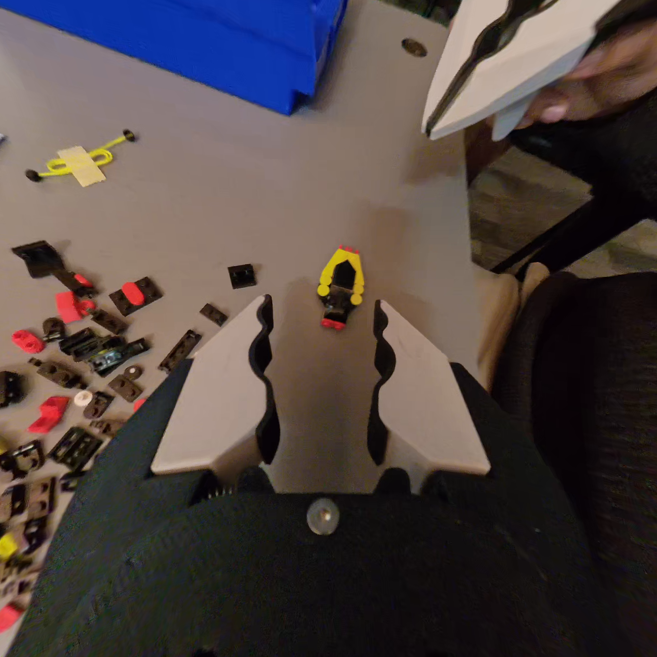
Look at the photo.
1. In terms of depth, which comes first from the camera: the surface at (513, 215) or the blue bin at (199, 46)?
It looks like the blue bin at (199, 46) is nearer.
